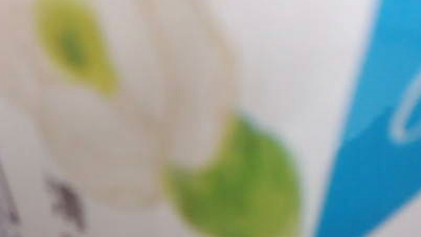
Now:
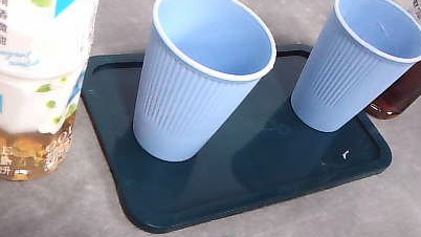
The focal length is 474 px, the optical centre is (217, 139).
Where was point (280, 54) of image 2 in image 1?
out of view
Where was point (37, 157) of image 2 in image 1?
out of view
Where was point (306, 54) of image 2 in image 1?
out of view
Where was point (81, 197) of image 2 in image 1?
out of view
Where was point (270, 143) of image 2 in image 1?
out of view
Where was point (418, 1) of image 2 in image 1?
out of view
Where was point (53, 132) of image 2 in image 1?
out of view
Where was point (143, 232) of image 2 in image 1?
out of view
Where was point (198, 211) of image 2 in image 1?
out of view
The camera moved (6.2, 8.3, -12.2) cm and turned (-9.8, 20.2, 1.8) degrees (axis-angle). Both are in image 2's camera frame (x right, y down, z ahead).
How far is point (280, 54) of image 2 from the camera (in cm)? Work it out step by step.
Match in image 1: out of view, so can't triangulate
Depth by eye ≈ 50.0 cm
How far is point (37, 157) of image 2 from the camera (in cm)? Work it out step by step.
Match in image 1: out of view, so can't triangulate
Depth by eye ≈ 30.0 cm
